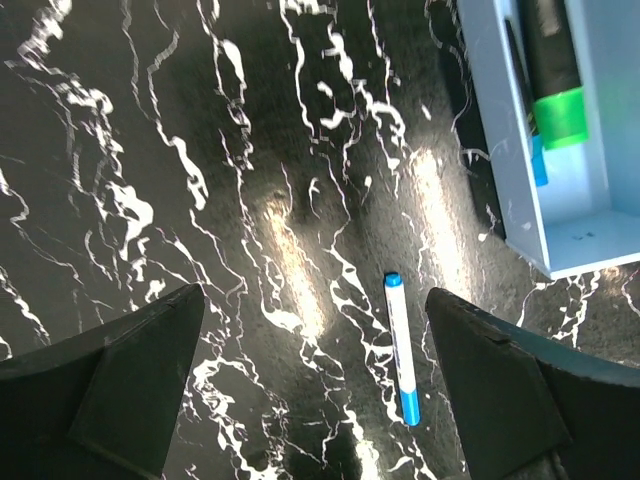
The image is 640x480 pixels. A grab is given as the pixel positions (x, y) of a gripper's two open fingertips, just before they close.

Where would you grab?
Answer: [[379, 352], [425, 347]]

